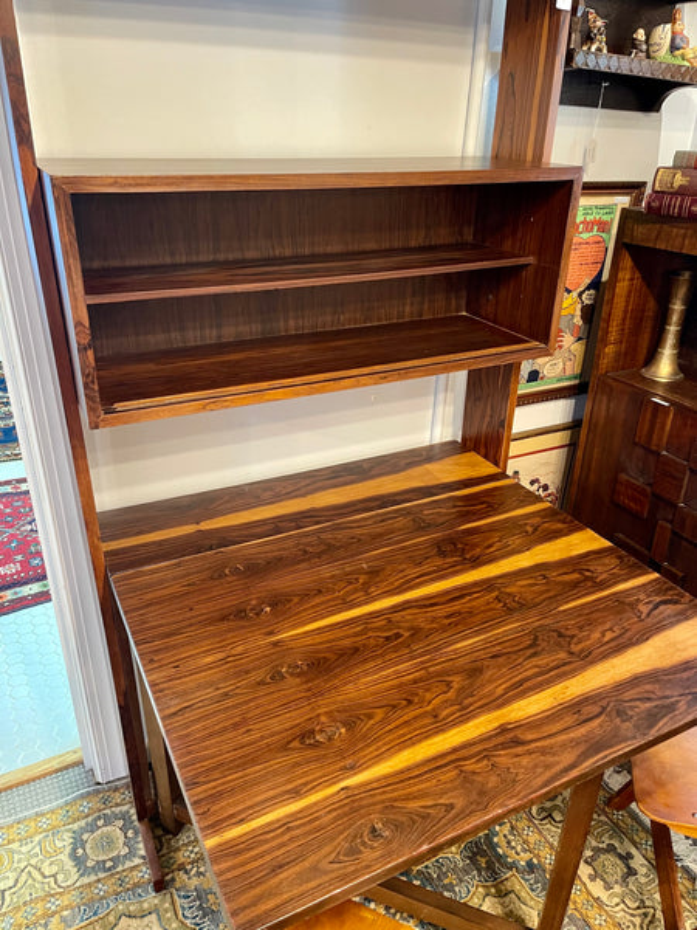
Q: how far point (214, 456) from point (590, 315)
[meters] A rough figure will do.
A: I get 0.9 m.
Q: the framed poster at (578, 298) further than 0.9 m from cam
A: Yep.
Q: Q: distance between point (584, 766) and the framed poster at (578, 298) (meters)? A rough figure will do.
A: It comes to 1.2 m.
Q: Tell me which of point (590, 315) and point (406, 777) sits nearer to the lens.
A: Point (406, 777) is the nearer one.
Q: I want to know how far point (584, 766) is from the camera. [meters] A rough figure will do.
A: Approximately 1.2 m.
